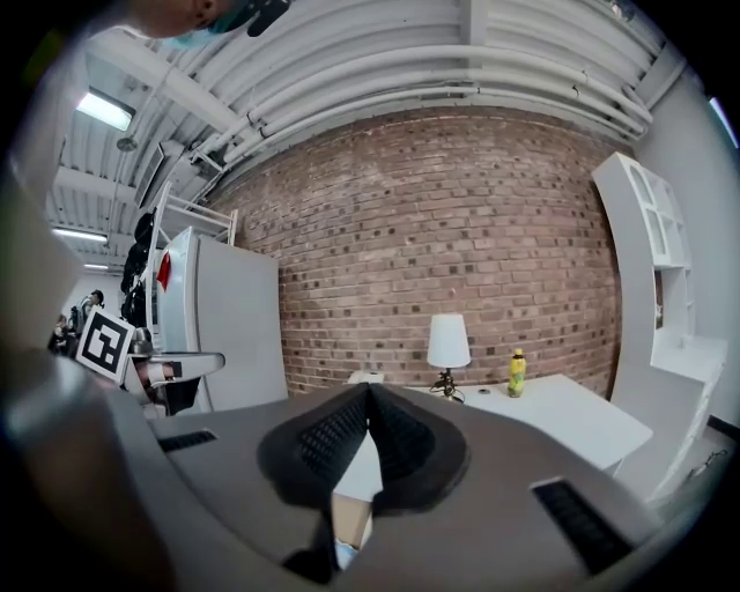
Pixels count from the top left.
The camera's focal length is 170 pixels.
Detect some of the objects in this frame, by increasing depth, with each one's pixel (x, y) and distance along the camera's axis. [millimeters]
white table lamp: [449, 348]; 555 mm
yellow bottle: [518, 363]; 558 mm

